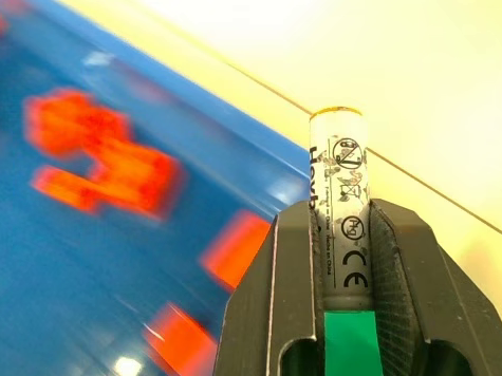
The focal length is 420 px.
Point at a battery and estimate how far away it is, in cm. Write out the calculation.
Position in the image: (338, 131)
Edge pixels: (337, 107), (342, 310)
Size in the image = sqrt((342 - 337)^2 + (310 - 107)^2) = 203 px
True size ≈ 4.8 cm
Depth = focal length * true size / size in the image = 420 * 4.8 / 203 = 9.9 cm
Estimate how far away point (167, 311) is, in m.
0.191
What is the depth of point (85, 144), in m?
0.239
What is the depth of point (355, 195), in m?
0.093
